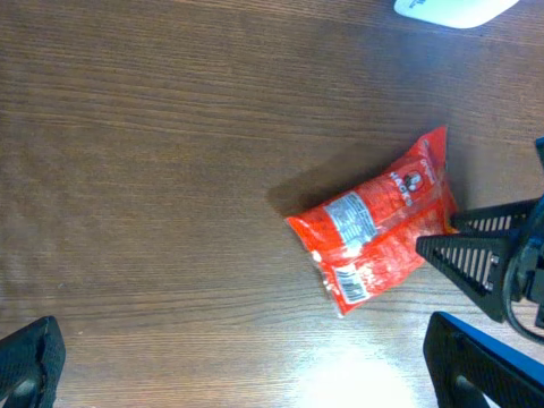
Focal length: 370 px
The bag at column 357, row 231 sits on which side of the fingers, left or right? -> Right.
Would the gripper still be short of the bag at column 357, row 231 after advancing 20 in in the direction it points? -> No.
